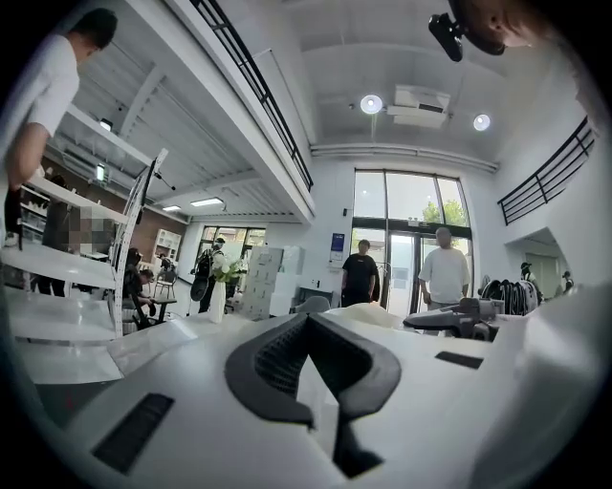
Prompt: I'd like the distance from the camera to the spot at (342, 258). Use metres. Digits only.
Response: 3.445

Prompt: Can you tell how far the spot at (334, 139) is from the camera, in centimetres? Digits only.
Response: 421.6

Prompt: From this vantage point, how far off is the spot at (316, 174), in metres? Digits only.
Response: 4.252

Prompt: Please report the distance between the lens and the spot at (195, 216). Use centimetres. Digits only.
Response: 531.3

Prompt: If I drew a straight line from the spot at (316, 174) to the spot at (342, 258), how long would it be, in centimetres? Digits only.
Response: 272.3

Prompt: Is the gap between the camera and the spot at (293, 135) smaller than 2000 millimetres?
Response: no

